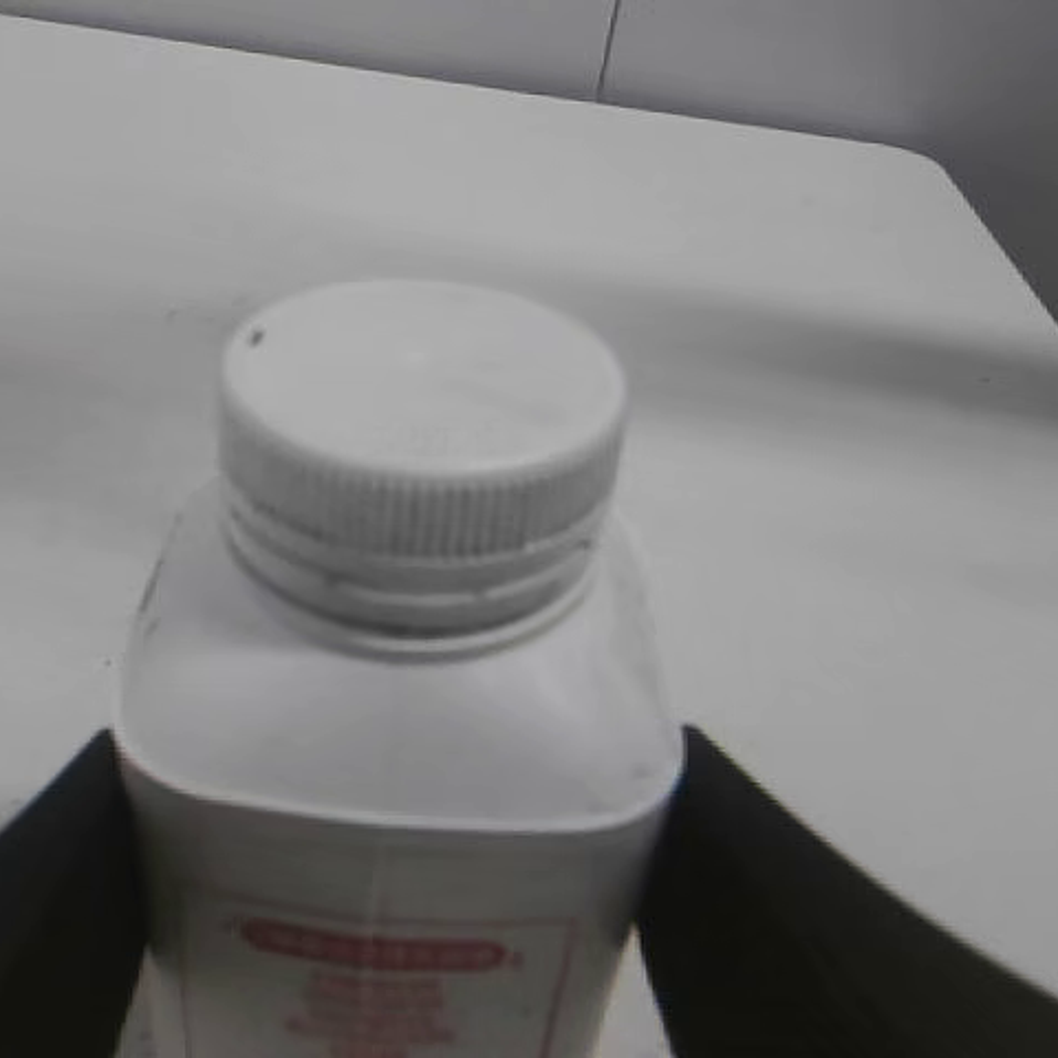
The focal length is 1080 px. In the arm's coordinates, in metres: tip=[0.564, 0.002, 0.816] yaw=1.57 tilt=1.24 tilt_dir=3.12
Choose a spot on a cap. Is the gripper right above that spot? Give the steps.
Cap: pixel (424, 422)
Spot straight below the gripper: (397, 813)
Error right in the image ≈ -0.002 m
Error up in the image ≈ 0.009 m
Image right, in the arm's axes = (cos(yaw), sin(yaw)) = (cos(1.57), sin(1.57)) = (0.001, 1.000)
Image up, in the arm's axes = (-sin(yaw), cos(yaw)) = (-1.000, 0.001)
Move = error right * image right + error up * image up = -0.002 * (0.001, 1.000) + 0.009 * (-1.000, 0.001) = (-0.009, -0.002) m
Target = tip + move = (0.564, 0.002) + (-0.009, -0.002) = (0.555, 0.000) m
Length of the move = sqrt((-0.009)^2 + (-0.002)^2) = 0.009 m
Lined up (within 0.02 m)? 0.009 < 0.02, so yes
